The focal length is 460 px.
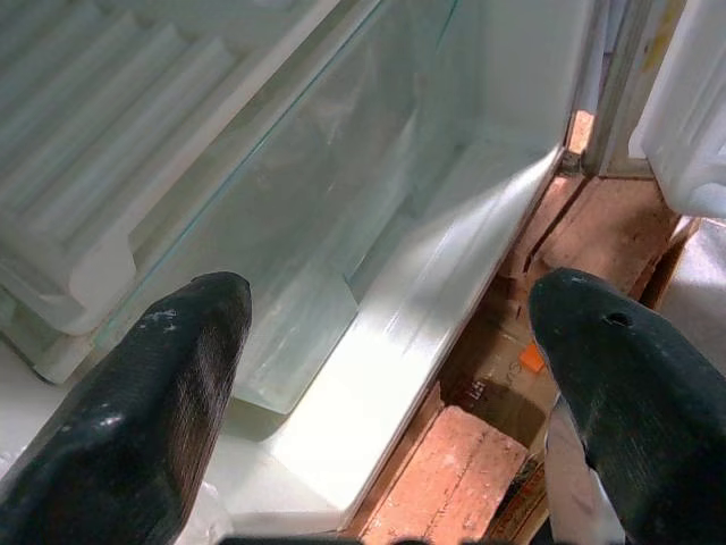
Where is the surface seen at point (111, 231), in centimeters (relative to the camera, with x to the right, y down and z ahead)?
(-11.0, -1.8, 19.8)

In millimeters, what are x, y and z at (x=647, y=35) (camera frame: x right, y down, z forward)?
(211, -177, 343)

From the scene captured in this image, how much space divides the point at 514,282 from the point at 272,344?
1.091 ft

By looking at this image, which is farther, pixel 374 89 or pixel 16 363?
pixel 374 89

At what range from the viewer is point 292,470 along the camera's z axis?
0.38 m

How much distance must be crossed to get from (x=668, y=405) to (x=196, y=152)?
20.6 centimetres

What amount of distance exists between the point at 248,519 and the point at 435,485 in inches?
10.63

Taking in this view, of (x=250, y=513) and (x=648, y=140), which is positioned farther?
(x=648, y=140)

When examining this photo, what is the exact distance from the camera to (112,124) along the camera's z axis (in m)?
0.22

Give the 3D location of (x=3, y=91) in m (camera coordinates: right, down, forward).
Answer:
(-0.199, -0.099, 0.251)

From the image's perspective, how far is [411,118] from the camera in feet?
1.26

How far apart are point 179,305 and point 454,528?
1.519 feet

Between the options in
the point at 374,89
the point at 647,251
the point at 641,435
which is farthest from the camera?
the point at 647,251

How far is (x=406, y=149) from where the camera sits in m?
0.40

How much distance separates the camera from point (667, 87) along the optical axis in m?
0.37

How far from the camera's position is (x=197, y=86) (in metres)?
0.22

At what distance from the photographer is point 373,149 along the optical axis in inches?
14.16

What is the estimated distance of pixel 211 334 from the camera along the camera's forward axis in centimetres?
7.6

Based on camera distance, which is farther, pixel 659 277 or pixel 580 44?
pixel 659 277

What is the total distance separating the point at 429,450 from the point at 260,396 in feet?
0.70

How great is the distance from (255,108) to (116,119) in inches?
2.69

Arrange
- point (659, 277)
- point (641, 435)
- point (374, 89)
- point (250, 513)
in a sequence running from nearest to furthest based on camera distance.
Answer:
point (641, 435)
point (250, 513)
point (374, 89)
point (659, 277)

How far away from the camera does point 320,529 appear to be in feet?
1.14
